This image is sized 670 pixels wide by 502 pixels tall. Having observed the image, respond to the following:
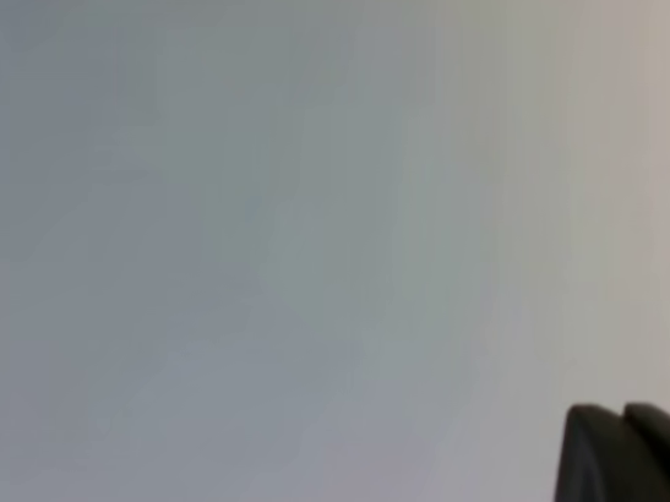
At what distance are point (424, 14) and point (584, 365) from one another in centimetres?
22.5

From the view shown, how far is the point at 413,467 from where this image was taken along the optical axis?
17.92 inches

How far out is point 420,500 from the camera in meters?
0.458

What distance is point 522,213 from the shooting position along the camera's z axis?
436mm

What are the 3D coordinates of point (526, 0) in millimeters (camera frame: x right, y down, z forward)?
(105, -137, 418)

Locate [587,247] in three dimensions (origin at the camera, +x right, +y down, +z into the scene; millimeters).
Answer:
(146, -2, 441)

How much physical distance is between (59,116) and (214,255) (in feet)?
0.380

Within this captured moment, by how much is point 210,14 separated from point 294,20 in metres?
0.047

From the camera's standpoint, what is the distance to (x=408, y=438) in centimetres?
45.3

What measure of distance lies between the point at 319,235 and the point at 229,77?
4.02 inches

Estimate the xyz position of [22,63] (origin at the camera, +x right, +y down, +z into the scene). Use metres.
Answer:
(-0.173, -0.104, 0.412)

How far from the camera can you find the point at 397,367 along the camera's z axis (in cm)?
44.7

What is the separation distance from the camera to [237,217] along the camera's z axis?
430mm

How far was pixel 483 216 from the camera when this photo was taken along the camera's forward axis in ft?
1.429

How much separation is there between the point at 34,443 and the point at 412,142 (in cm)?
28.7

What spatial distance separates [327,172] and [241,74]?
0.238 ft

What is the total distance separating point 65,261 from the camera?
16.91 inches

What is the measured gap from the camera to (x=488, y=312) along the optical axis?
17.48 inches
